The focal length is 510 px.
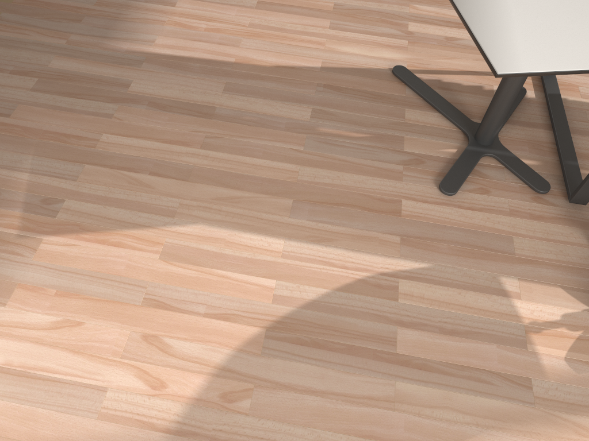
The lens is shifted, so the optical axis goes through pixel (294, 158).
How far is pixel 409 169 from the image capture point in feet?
6.78

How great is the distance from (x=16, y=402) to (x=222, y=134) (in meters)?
1.16

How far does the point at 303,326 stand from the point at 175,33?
163 cm

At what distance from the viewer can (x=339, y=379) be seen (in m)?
1.52

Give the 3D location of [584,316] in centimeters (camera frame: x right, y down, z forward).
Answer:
(97, 53, 169)

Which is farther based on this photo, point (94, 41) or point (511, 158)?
point (94, 41)

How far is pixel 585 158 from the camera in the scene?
2153mm

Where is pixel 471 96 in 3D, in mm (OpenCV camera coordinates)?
(830, -287, 2369)

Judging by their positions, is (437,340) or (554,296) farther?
(554,296)

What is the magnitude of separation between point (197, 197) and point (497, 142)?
1275 mm

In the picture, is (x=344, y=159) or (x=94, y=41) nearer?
(x=344, y=159)

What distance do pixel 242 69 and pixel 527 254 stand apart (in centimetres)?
145

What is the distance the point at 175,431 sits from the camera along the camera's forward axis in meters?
1.41

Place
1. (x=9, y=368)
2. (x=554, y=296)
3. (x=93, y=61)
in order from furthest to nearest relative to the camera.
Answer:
(x=93, y=61)
(x=554, y=296)
(x=9, y=368)

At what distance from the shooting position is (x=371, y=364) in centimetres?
156

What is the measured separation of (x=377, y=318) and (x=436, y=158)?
0.77 meters

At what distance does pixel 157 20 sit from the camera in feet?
8.60

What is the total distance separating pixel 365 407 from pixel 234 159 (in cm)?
102

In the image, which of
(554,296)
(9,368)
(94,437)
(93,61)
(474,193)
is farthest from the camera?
(93,61)

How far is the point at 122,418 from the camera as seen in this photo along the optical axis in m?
1.43

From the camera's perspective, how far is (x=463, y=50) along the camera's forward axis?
259 centimetres

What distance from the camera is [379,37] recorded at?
2.63 m

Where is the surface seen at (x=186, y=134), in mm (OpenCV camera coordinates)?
(-455, -98, 2126)
